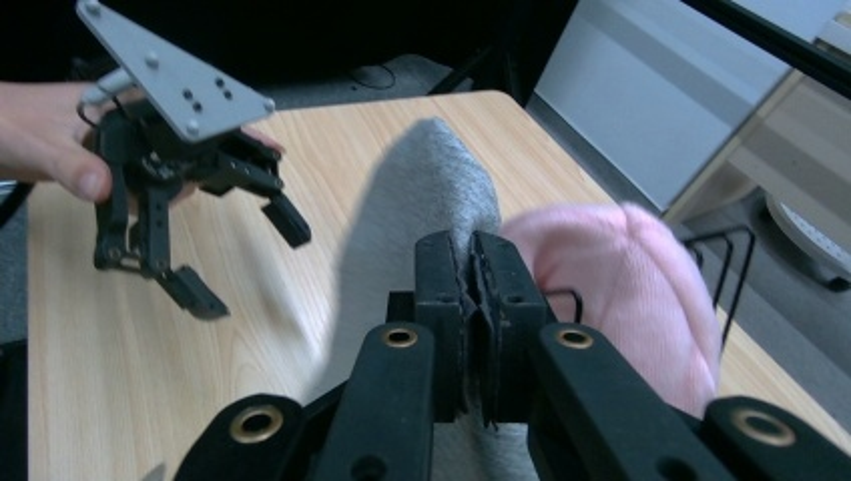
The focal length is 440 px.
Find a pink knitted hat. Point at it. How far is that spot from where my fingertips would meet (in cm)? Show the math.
Where the fingertips would meet: at (459, 265), depth ~ 11.2 cm
Pink knitted hat: at (601, 251), depth ~ 20.6 cm
Forward = object depth - fingertip depth = 20.6 - 11.2 = 9.4 cm
Right of the fingertips ~ 7.5 cm
Down from the fingertips ~ -0.1 cm
Distance = sqrt(forward**2 + right**2 + down**2) = sqrt(9.4**2 + 7.5**2 + (-0.1)**2) = 12.0 cm
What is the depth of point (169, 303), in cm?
34.5
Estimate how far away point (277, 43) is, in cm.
148.1
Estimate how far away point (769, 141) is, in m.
1.198
